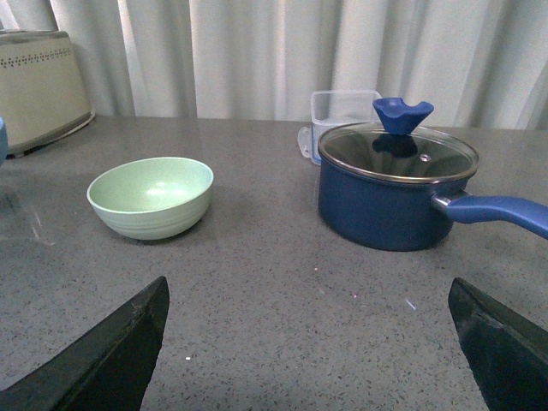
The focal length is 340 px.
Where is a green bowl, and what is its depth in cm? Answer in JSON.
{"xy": [149, 199], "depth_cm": 44.0}
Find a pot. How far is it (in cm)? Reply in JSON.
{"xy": [392, 194], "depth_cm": 32.9}
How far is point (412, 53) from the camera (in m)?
0.695
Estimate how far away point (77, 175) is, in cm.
53.7
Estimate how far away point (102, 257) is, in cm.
36.0
